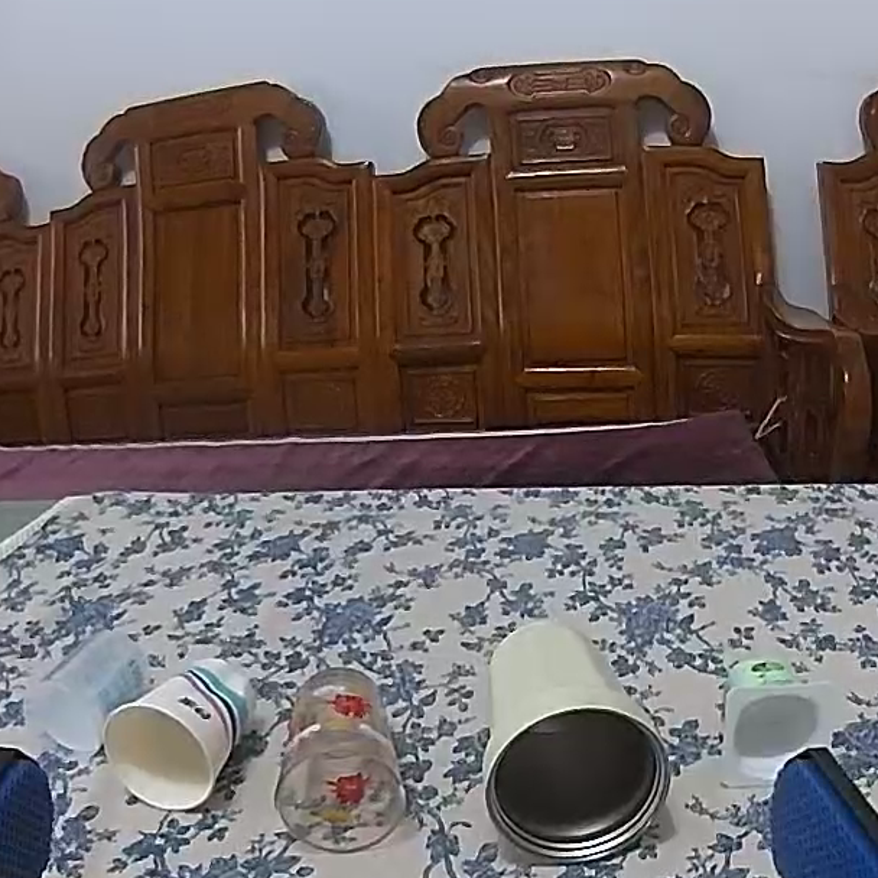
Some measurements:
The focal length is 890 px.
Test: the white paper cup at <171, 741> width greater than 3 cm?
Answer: yes
